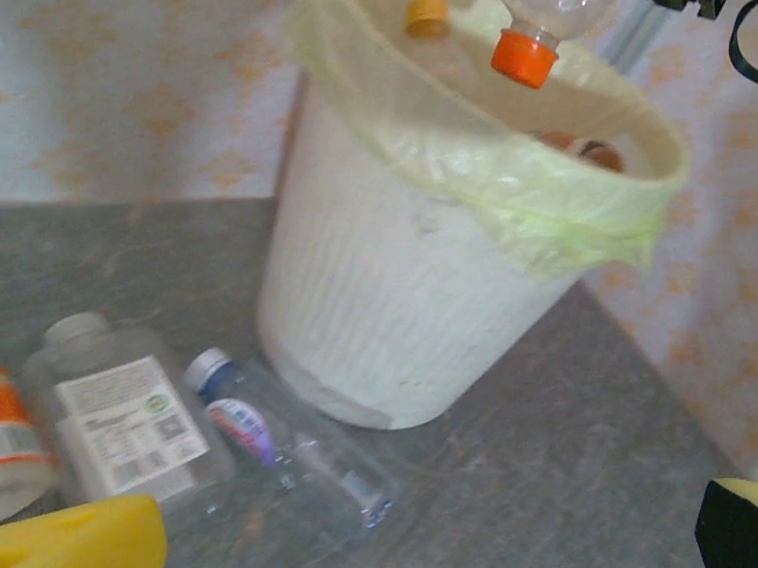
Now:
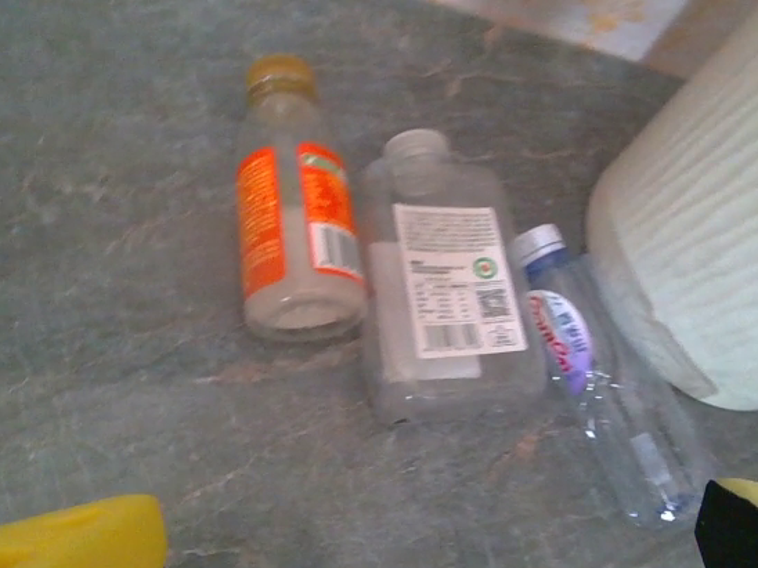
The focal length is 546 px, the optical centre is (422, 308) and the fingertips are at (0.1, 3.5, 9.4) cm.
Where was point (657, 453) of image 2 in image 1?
[364, 482]
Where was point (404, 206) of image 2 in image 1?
[68, 383]
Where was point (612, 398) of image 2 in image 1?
[307, 457]
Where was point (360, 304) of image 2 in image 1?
[51, 477]
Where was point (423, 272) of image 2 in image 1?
[100, 427]
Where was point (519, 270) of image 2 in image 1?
[196, 392]
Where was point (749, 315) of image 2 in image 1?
[364, 360]
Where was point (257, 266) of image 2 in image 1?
out of view
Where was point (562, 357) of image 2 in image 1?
[251, 444]
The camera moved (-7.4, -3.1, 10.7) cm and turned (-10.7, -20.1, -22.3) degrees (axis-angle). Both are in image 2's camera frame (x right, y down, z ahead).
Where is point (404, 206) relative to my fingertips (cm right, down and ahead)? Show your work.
Same point in image 1: (68, 383)
Lens distortion: small
Corrected for the turn = (68, 383) rotated by (10.7, 20.1, 22.3) degrees = (308, 191)
Disparity in x = 308 - 404 = -96 px
Pixels from centre = 308 - 422 = -114 px
Depth = (focal length × move right - pixels from centre × move ahead) / disparity = (546 × (-7.4) - (-114) × 10.7) / (-96) = (-4040.4 - (-1219.8)) / (-96) = -2820.6 / (-96) = 29.4 cm
Right of the camera = (x - centre x) × depth / focal length = (404 - 422) × 29.4 / 546 = -1.0 cm
Down from the camera = (y - centre y) × depth / focal length = (206 - 308) × 29.4 / 546 = -5.5 cm
Offset = (right, down, depth) - fingertips = (-1.0, -5.5, 29.4) - (0.1, 3.5, 9.4) = (-1.1, -9.0, 20.0) cm
Would closing now pinch that exact spot? no
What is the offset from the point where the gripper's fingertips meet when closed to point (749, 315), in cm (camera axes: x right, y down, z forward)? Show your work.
Same point in image 1: (364, 360)
Lens distortion: small
Corrected for the turn = (364, 360) rotated by (10.7, 20.1, 22.3) degrees = (558, 271)
Disparity in x = 558 - 749 = -191 px
Pixels from centre = 558 - 422 = 136 px
Depth = (focal length × move right - pixels from centre × move ahead) / disparity = (546 × (-7.4) - 136 × 10.7) / (-191) = (-4040.4 - 1455.2) / (-191) = -5495.6 / (-191) = 28.8 cm
Right of the camera ≈ 17.4 cm
Down from the camera ≈ 0.4 cm
Offset = (right, down, depth) - fingertips = (17.4, 0.4, 28.8) - (0.1, 3.5, 9.4) = (17.3, -3.1, 19.4) cm
Would closing now pinch that exact spot? no
